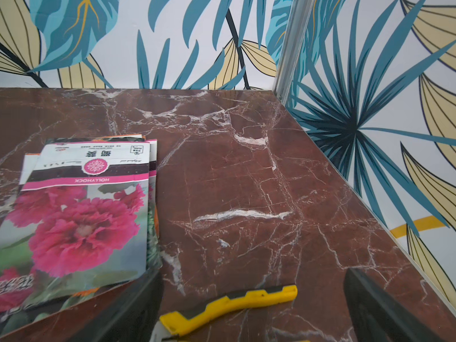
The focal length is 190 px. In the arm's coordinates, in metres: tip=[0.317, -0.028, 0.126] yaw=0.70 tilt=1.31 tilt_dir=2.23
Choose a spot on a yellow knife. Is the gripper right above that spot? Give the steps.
Yellow knife: pixel (230, 305)
Going straight down, the gripper lands at: (233, 330)
Offset right in the picture ≈ -0.005 m
Offset up in the picture ≈ 0.014 m
Picture right, in the arm's axes = (cos(yaw), sin(yaw)) = (cos(0.70), sin(0.70)) = (0.765, 0.644)
Picture up, in the arm's axes = (-sin(yaw), cos(yaw)) = (-0.644, 0.765)
Move = offset right × picture right + offset up × picture up = -0.005 × (0.765, 0.644) + 0.014 × (-0.644, 0.765) = (-0.013, 0.007) m
Target = tip + move = (0.317, -0.028) + (-0.013, 0.007) = (0.304, -0.021) m
Length of the move = √((-0.013)² + 0.007²) = 0.015 m
Lined up (within 0.02 m)? 0.015 < 0.02, so yes
